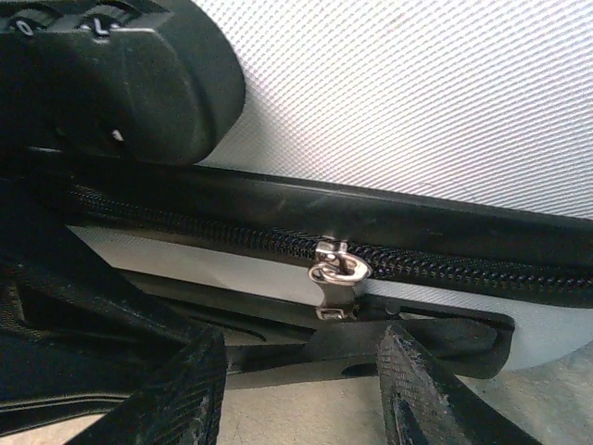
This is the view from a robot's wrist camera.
Can you tell how far pixel (446, 70) is from the camera? [cm] -> 6.6 centimeters from the camera.
Give the depth of pixel (17, 49) relative to the camera. [cm] -> Roughly 7.0 centimeters.
Can you tell if pixel (296, 316) is closer to the camera than pixel (157, 375)? Answer yes or no. -> No
distance from pixel (296, 316) to pixel (17, 49)? [cm] -> It comes to 11.1 centimeters.
What's the z-distance of pixel (410, 404) from the camera? [cm] -> Around 7.3 centimeters.
Depth of pixel (52, 373) from the viewer? [cm] -> 8.2 centimeters from the camera.
From this vantage point, how far off is pixel (31, 36)? [cm] -> Maybe 6.7 centimeters.
